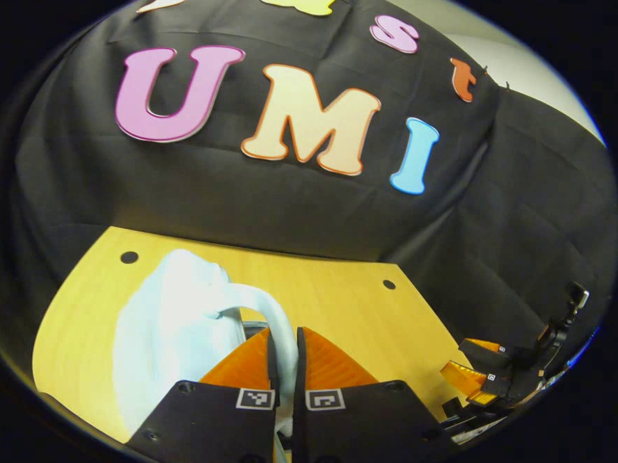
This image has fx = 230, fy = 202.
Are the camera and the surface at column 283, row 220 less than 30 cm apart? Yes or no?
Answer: no
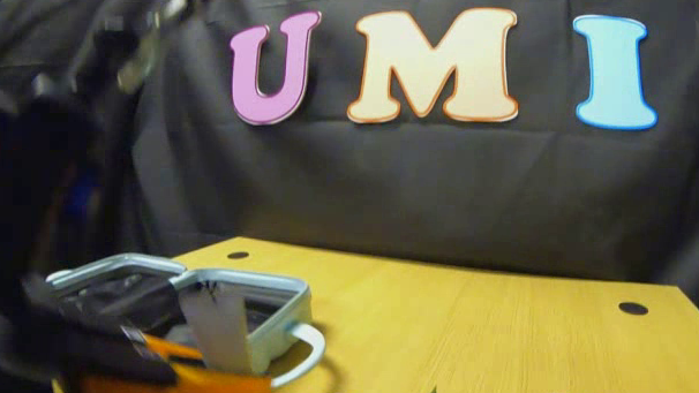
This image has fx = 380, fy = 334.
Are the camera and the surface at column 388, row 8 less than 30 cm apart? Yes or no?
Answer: no
